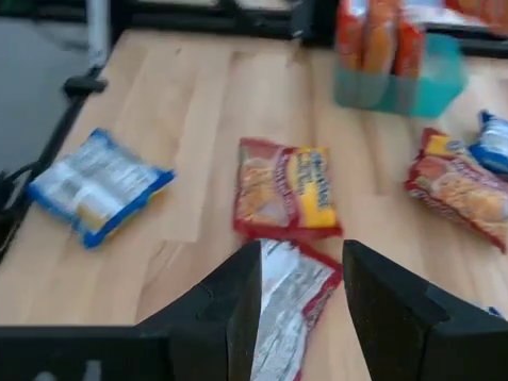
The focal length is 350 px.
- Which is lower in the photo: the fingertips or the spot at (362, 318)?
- the spot at (362, 318)
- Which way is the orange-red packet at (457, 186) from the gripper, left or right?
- right
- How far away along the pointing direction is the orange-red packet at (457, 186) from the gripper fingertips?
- around 27.0 cm
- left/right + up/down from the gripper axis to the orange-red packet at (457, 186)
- right: 19.6 cm / down: 7.3 cm
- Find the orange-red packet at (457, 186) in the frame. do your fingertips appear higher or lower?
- lower
